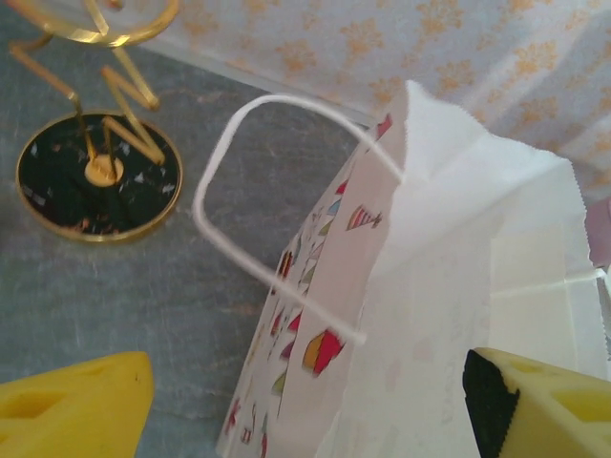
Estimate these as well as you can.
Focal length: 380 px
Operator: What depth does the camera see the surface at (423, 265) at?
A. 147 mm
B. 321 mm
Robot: B.
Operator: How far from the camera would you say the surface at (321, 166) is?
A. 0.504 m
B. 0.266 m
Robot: A.
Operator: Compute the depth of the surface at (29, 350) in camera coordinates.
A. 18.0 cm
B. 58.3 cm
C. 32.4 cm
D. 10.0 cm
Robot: C.
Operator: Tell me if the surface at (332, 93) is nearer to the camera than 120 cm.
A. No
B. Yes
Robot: B.
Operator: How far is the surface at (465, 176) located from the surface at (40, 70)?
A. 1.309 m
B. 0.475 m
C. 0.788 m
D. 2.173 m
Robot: B.
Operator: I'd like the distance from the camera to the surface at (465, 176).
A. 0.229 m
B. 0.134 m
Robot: A.
